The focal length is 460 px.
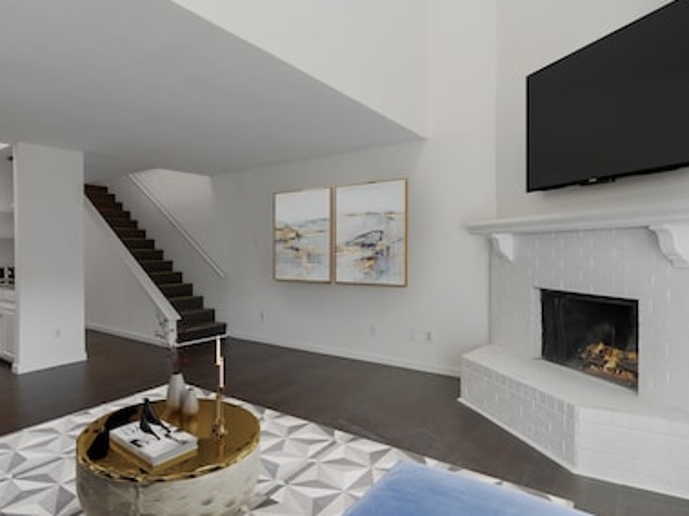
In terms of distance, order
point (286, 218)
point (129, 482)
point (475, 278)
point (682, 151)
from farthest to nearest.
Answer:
1. point (286, 218)
2. point (475, 278)
3. point (682, 151)
4. point (129, 482)

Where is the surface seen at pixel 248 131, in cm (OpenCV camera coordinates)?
(-97, -124, 445)

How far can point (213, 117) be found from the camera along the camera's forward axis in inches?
154

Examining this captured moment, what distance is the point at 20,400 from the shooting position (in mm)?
3572

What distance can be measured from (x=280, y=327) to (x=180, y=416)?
3773 millimetres

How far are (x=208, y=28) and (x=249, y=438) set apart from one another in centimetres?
212

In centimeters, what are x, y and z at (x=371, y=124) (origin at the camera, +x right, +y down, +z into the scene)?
(21, -126, 449)

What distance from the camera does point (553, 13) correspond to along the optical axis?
4258 millimetres

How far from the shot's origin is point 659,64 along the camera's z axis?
3.34m

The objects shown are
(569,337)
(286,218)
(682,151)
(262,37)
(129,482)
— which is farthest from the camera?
(286,218)

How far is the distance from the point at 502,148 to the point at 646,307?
1.97 m

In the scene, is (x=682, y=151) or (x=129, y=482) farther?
(x=682, y=151)

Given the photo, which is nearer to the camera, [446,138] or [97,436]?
[97,436]

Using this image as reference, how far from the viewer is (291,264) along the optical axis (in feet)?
19.2

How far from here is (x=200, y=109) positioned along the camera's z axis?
3.71 metres

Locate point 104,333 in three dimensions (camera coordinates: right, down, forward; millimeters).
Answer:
(-3703, 1170, 6569)

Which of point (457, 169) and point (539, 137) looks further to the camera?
point (457, 169)

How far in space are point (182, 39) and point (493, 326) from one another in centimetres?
373

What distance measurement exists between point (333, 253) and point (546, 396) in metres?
2.81

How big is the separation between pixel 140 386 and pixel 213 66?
3.02 m

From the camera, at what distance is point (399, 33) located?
446 cm

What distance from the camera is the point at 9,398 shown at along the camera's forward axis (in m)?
3.59

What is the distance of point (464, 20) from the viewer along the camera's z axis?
16.1 ft
